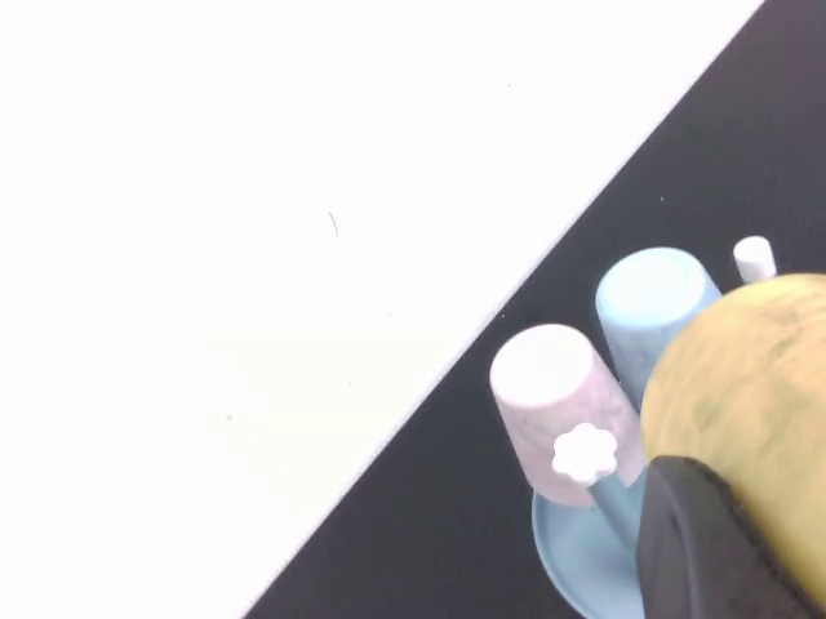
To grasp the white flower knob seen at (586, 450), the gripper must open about 3 centimetres.
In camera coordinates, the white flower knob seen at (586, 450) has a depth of 39 centimetres.
